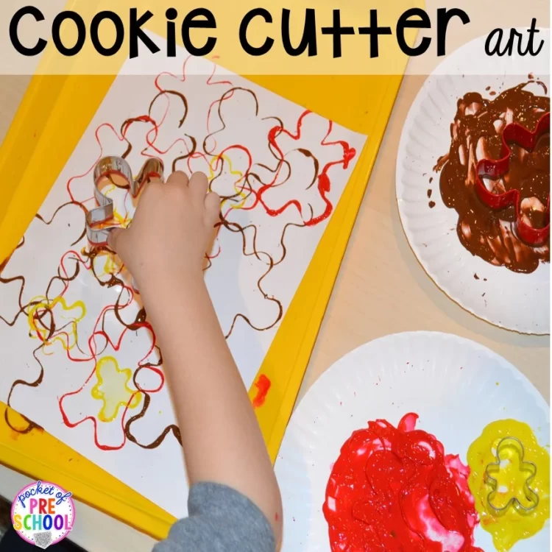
What distance is the gingerbread cookie cutter in yellow paint at pixel (526, 486) from the camera at? A rough figure will do. Don't use digits.
Seventy centimetres
What distance is the metal gingerbread man cookie cutter at pixel (107, 202) from the camera at? A rough figure will do. Don't use digits.
Seventy-seven centimetres
What distance is point (316, 125) from the camera at? A rough figure will do. Don't use digits.
Seventy-nine centimetres
What distance is point (148, 3) from the camera at? A rough figure will do. Don't use digits.
Eighty-three centimetres
What distance is point (332, 82) from the camera at? A rough figure will do. Don't use digits.
Eighty centimetres
What distance is point (204, 415) from the camera at? A rough figure will do. Don't use digits.
Sixty-six centimetres
Tell me how far it is between the metal gingerbread man cookie cutter at pixel (107, 202) and the gingerbread cookie cutter in yellow paint at pixel (526, 486). A rough figure will do. Don't use digits.
Thirty-nine centimetres
